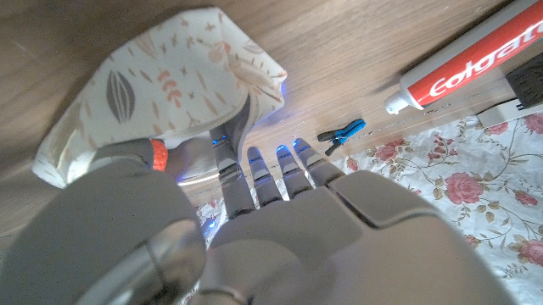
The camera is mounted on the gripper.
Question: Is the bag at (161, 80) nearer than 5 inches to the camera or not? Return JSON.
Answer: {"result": true}

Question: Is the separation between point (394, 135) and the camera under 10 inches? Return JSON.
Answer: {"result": false}

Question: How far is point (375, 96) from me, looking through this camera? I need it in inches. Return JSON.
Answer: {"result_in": 8.9}

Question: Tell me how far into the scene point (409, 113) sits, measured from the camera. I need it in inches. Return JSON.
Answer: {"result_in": 13.9}

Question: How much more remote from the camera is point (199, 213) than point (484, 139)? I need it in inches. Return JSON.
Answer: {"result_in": 11.2}

